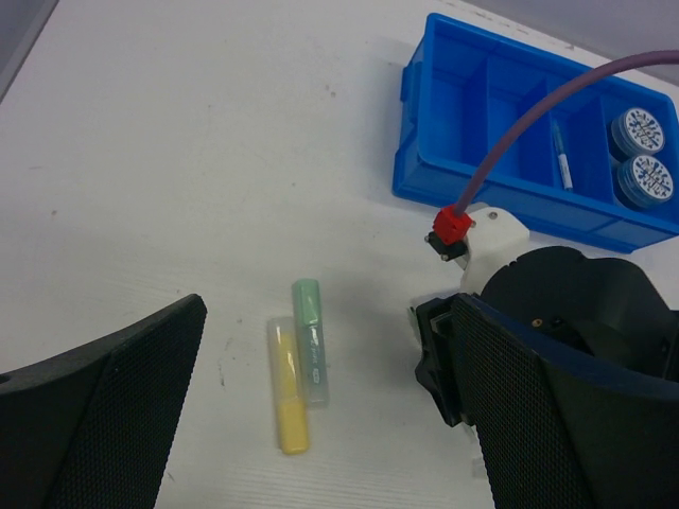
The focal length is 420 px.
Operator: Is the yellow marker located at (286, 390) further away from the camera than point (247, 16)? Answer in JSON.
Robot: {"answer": false}
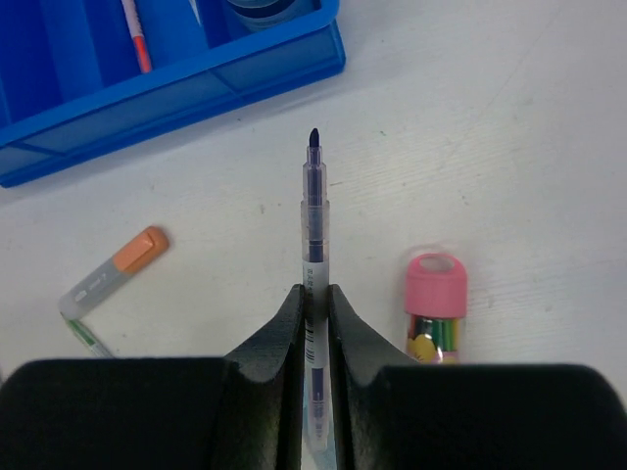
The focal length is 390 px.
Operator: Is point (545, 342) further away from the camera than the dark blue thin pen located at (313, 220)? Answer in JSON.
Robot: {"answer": true}
